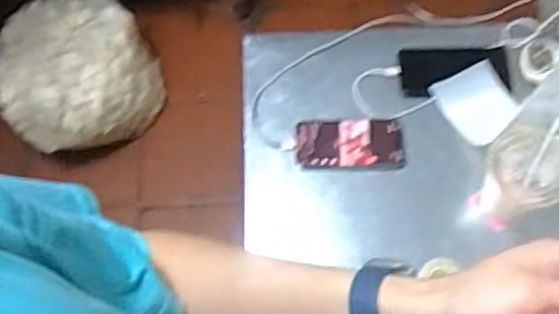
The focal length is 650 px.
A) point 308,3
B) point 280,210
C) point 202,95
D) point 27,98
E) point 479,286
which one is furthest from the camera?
point 308,3

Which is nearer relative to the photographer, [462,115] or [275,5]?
[462,115]

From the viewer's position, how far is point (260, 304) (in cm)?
45.6

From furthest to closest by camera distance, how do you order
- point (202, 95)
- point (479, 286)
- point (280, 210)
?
point (202, 95) → point (280, 210) → point (479, 286)

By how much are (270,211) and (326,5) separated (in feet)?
4.310

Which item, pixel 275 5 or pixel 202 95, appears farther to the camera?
pixel 275 5

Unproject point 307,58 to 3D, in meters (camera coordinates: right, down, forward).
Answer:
(0.040, -0.140, 0.918)

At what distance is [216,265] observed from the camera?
483 mm

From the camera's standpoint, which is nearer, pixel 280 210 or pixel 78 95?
pixel 280 210

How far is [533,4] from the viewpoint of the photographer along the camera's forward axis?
3.402 ft

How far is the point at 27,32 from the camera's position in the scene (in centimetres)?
156.7

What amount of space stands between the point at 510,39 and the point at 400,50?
159mm

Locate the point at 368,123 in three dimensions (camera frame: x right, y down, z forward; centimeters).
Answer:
(11.9, -4.5, 86.6)

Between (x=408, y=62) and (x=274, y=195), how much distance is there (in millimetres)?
269

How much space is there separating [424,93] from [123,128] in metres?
1.006

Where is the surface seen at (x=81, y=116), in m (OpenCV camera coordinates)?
(-0.460, -0.095, 1.536)

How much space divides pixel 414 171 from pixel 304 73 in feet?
0.680

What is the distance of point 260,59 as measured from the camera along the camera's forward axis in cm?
92.8

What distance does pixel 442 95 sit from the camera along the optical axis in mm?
882

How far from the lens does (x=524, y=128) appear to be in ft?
2.427

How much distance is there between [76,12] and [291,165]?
3.104 feet

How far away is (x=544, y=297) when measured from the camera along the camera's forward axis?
35.0 centimetres

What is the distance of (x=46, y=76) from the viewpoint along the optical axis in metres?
1.526
